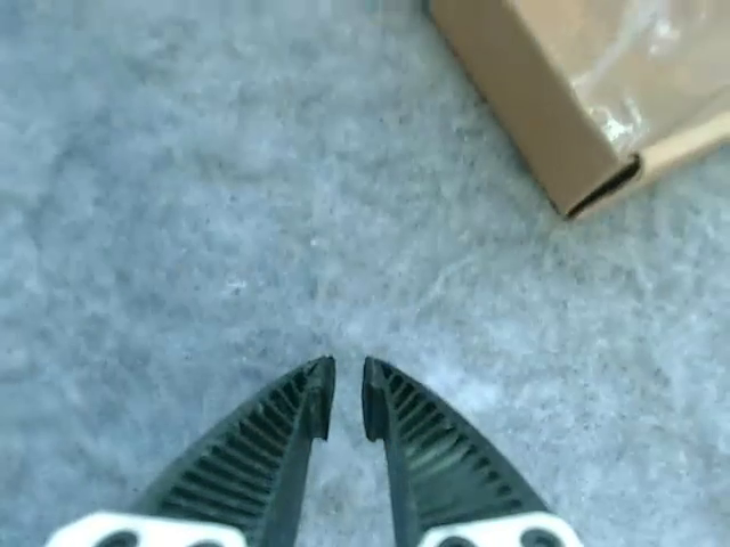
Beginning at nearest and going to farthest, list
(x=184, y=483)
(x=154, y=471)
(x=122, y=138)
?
(x=184, y=483) → (x=154, y=471) → (x=122, y=138)

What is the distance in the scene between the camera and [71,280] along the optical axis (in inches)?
5.83

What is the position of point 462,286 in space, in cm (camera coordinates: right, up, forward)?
(2.6, -0.4, 15.9)

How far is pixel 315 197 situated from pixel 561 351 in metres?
0.090

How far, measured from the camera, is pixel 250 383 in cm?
14.6

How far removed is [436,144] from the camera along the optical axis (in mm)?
172

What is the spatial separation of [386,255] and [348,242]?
12 millimetres

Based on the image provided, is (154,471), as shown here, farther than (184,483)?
Yes

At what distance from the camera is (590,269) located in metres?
0.165

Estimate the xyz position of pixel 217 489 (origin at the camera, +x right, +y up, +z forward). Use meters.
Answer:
(-0.026, -0.035, 0.084)

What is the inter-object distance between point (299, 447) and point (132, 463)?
0.064 metres

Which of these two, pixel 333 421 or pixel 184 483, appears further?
pixel 333 421

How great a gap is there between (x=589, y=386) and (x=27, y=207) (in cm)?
17.5

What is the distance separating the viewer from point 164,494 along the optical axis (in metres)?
0.081

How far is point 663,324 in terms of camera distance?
0.162 meters

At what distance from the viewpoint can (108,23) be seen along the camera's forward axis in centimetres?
17.2

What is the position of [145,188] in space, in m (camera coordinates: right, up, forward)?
(-0.071, 0.026, 0.158)

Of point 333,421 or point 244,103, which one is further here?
point 244,103

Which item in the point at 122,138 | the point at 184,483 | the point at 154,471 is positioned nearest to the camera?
the point at 184,483

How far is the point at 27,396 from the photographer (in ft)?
0.455

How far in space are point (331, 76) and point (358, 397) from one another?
10.6cm

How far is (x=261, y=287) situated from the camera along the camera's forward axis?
15.3 centimetres

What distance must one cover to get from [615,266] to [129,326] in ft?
0.489
